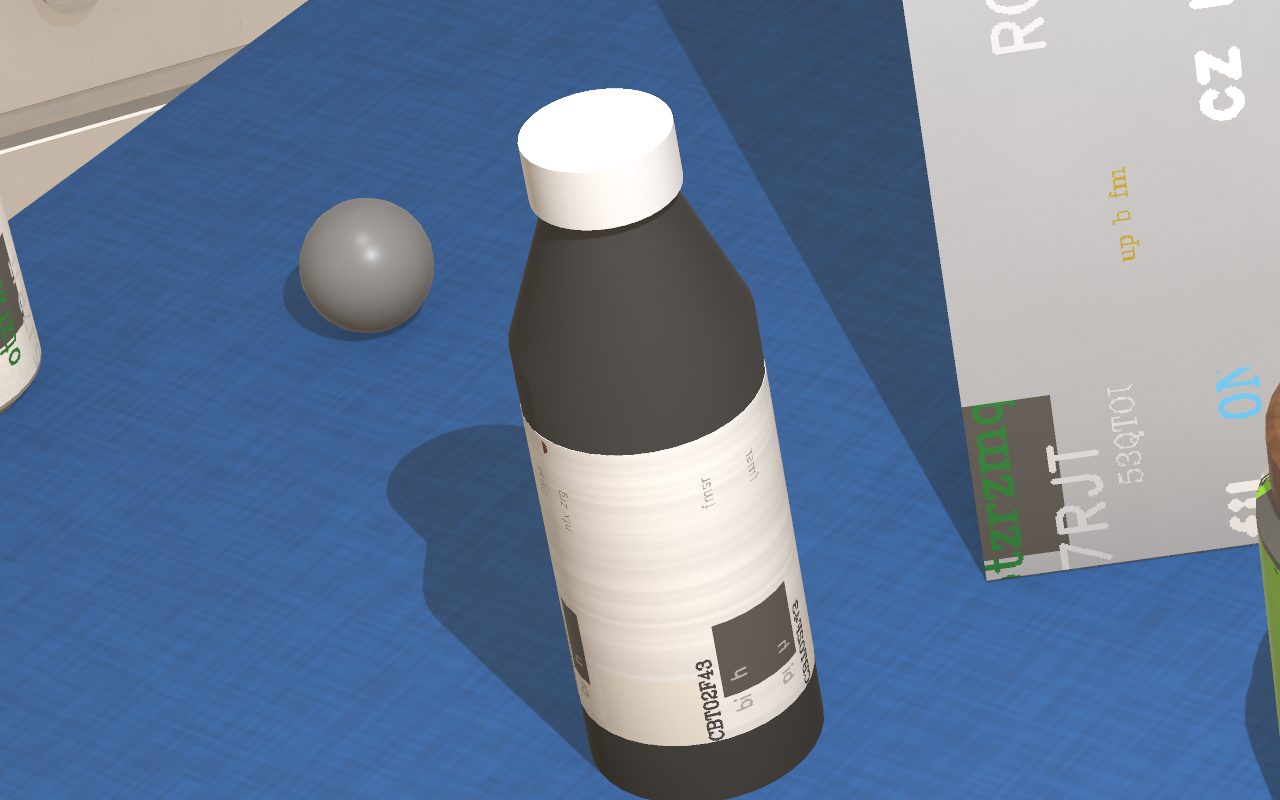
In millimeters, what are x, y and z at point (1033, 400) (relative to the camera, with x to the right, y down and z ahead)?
(81, 0, 1071)

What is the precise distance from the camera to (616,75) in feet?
4.25

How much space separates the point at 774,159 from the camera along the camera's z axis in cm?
125.1

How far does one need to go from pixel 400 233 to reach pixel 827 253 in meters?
0.10

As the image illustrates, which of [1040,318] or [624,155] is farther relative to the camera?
[1040,318]

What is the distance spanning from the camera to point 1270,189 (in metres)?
1.04

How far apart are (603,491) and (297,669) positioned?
0.13m

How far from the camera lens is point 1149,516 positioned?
1.09m

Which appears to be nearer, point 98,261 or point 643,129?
point 643,129

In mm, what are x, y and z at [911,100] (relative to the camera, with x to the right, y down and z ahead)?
(66, -73, 1263)

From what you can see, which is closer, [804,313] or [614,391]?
[614,391]

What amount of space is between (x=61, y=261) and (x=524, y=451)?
157mm

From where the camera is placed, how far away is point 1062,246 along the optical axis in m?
1.05

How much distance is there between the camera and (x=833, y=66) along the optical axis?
4.207 feet

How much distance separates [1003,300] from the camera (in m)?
1.06

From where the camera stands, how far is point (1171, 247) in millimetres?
1051

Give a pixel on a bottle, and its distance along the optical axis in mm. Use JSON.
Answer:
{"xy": [657, 464], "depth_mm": 1004}

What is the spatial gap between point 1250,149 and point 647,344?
135 millimetres
